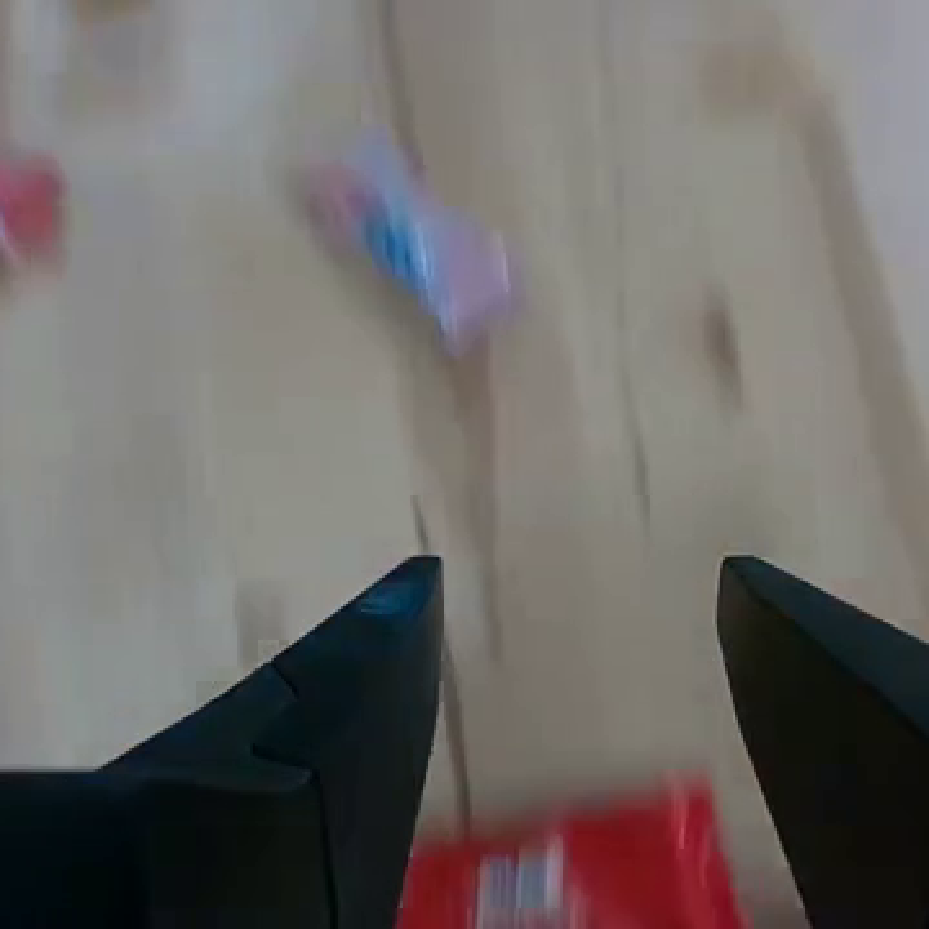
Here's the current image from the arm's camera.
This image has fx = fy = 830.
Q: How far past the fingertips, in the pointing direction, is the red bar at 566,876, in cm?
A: Around 3.2 centimeters forward.
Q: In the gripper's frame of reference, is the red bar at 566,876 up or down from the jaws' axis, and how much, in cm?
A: Shift 8.1 centimeters down.
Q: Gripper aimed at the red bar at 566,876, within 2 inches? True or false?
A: false
